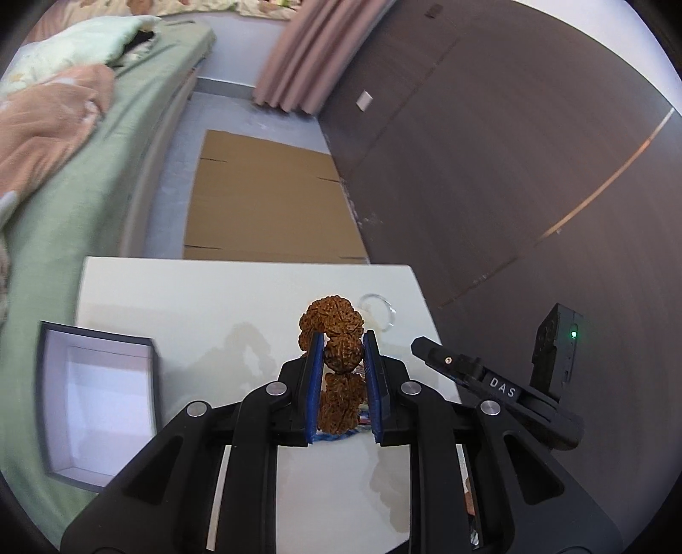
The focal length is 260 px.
<question>What's the camera depth reading for the spot at [415, 80]? A rough figure will do. Answer in a sentence.</question>
<answer>The distance between the camera and the spot at [415, 80] comes out to 829 mm.</answer>
<question>Please report the distance between the lens and the white table at [192, 307]. A rough figure will do. Answer in a sentence.</question>
<answer>Along the camera's viewing axis, the white table at [192, 307] is 223 mm out.</answer>
<question>farther from camera: the spot at [540, 277] than the spot at [135, 233]? True or false?</question>
<answer>True</answer>
<question>please estimate depth for the spot at [340, 218]
A rough figure will do. Answer in a sentence.</question>
<answer>The distance between the lens and the spot at [340, 218] is 1115 mm.</answer>
